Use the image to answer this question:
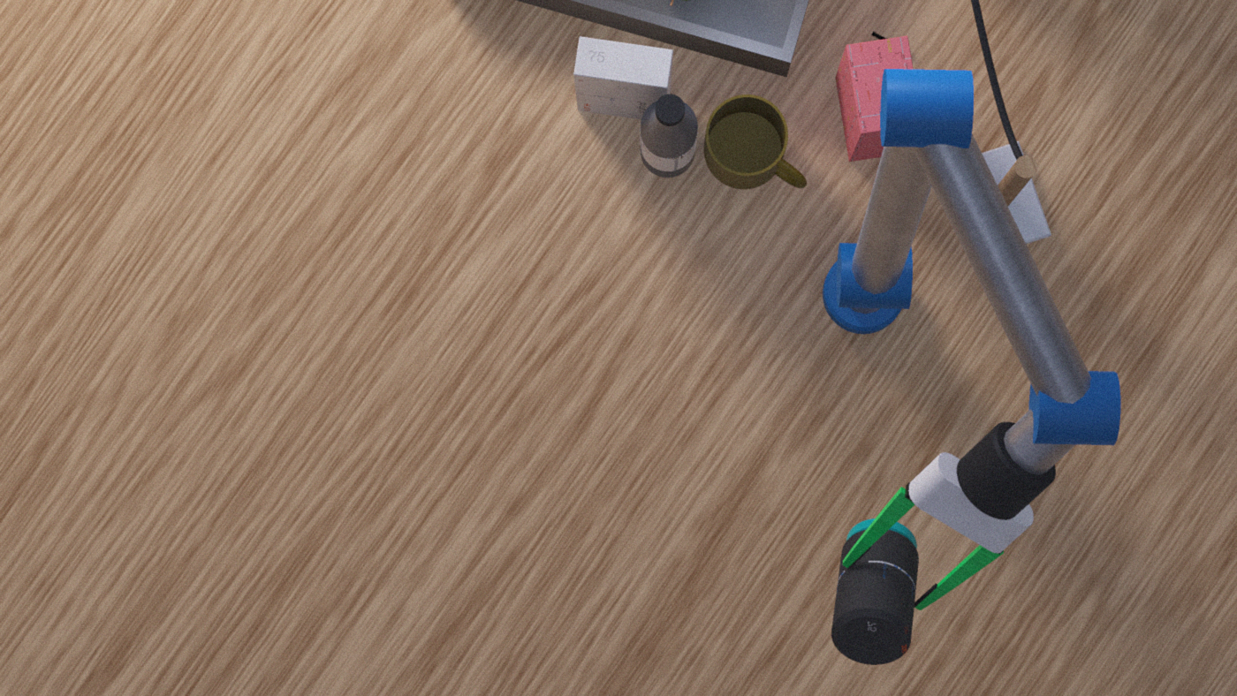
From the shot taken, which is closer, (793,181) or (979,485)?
(979,485)

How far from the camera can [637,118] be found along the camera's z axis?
9.733 ft

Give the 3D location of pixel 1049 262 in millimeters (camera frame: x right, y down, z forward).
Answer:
(468, -93, 2948)

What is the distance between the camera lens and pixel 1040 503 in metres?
2.92

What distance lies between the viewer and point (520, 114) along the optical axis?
297.1 cm

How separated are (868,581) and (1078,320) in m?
0.50

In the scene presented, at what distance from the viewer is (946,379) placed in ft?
9.63

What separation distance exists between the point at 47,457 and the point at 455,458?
17.37 inches

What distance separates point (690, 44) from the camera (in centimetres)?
295.1

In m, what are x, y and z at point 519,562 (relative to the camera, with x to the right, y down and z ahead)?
(-0.107, 0.230, 2.916)

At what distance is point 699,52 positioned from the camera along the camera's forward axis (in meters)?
2.98

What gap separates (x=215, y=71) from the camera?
2979 millimetres

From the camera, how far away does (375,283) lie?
295.1 centimetres

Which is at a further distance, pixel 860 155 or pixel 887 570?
pixel 860 155

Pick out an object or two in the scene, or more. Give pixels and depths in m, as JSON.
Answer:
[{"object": "jar", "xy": [876, 597], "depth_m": 2.585}, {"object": "bottle", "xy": [668, 136], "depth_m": 2.791}]

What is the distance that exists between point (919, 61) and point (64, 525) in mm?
1056

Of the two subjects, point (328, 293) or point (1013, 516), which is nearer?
point (1013, 516)

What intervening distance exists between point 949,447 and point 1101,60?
45.8 cm
